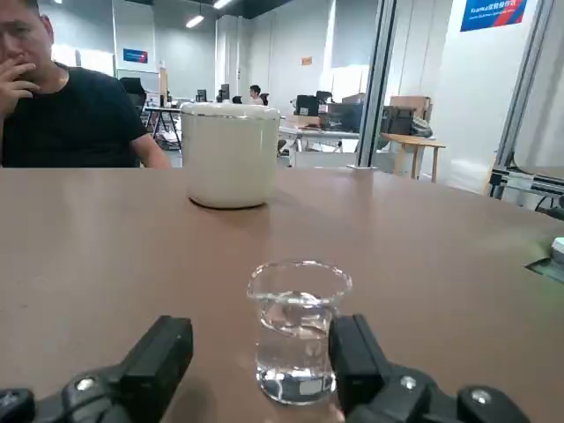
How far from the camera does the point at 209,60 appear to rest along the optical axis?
6.00 metres

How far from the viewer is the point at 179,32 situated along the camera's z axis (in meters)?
5.86

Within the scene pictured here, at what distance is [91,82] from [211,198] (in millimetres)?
898

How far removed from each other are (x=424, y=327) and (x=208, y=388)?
154mm

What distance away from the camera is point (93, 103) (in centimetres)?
107.0

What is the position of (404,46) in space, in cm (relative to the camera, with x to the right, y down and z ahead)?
(160.7, -226.1, 452.6)

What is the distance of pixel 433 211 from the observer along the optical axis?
55.0 cm

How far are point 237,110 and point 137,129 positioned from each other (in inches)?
34.74

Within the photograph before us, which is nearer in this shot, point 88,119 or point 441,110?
point 88,119

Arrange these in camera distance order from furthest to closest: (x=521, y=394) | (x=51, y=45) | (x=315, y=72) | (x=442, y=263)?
(x=315, y=72) → (x=51, y=45) → (x=442, y=263) → (x=521, y=394)

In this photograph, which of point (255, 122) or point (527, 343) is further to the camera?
point (255, 122)

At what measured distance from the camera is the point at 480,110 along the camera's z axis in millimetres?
3393

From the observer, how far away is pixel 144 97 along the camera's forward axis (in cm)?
511.7

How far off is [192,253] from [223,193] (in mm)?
148

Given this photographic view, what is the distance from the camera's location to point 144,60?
580.9 centimetres

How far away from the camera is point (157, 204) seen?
0.47 metres

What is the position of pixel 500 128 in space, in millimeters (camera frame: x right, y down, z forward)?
(2036, -823, 3194)
